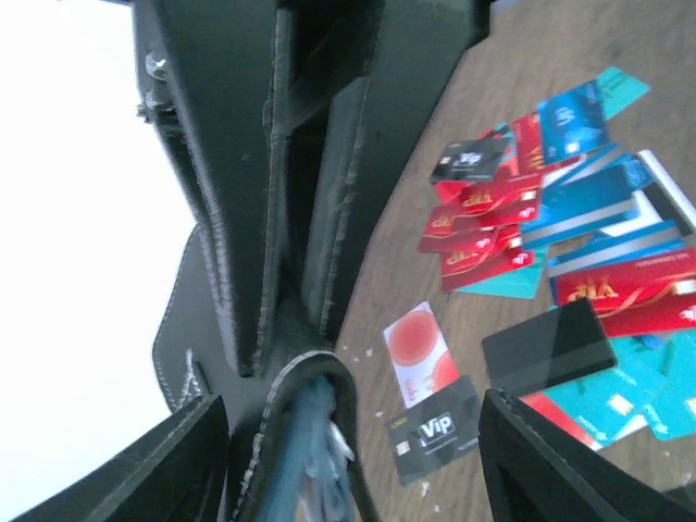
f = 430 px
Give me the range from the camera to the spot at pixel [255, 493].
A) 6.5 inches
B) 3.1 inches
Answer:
B)
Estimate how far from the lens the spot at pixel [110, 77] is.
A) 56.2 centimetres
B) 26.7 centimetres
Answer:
A)
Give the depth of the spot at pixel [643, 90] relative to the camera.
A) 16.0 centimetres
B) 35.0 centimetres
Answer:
B)
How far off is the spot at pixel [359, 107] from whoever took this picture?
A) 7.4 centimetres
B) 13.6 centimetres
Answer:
A)
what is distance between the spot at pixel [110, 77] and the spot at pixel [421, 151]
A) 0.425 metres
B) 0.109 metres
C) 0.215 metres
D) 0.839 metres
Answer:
A)
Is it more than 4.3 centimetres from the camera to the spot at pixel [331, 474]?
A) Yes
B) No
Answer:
A)
